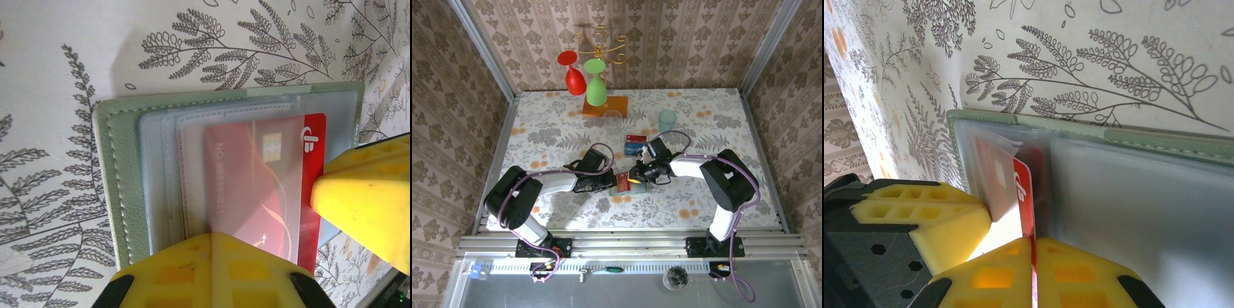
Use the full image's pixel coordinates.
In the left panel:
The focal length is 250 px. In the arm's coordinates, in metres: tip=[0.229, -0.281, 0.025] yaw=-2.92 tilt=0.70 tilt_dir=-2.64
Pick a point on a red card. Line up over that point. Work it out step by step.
Red card: at (314, 138)
Spot straight below the gripper: (194, 232)
Offset right in the picture ≈ 0.062 m
Offset up in the picture ≈ 0.033 m
Picture right, in the arm's axes = (cos(yaw), sin(yaw)) = (cos(-2.92), sin(-2.92)) = (-0.976, -0.220)
Picture up, in the arm's axes = (-sin(yaw), cos(yaw)) = (0.220, -0.976)
Move = offset right × picture right + offset up × picture up = 0.062 × (-0.976, -0.220) + 0.033 × (0.220, -0.976) = (-0.053, -0.046) m
New position = tip + move = (0.229, -0.281) + (-0.053, -0.046) = (0.176, -0.327) m
Distance to move = √((-0.053)² + (-0.046)²) = 0.070 m
Lined up before the move (within 0.02 m)? 0.070 ≥ 0.02, so no
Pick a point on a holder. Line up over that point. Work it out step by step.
Holder: at (122, 186)
Spot straight below the gripper: (194, 232)
Offset right in the picture ≈ -0.028 m
Offset up in the picture ≈ 0.030 m
Picture right, in the arm's axes = (cos(yaw), sin(yaw)) = (cos(-2.92), sin(-2.92)) = (-0.976, -0.220)
Picture up, in the arm's axes = (-sin(yaw), cos(yaw)) = (0.220, -0.976)
Move = offset right × picture right + offset up × picture up = -0.028 × (-0.976, -0.220) + 0.030 × (0.220, -0.976) = (0.034, -0.023) m
New position = tip + move = (0.229, -0.281) + (0.034, -0.023) = (0.263, -0.304) m
Distance to move = √(0.034² + (-0.023)²) = 0.041 m
Lined up before the move (within 0.02 m)? 0.041 ≥ 0.02, so no
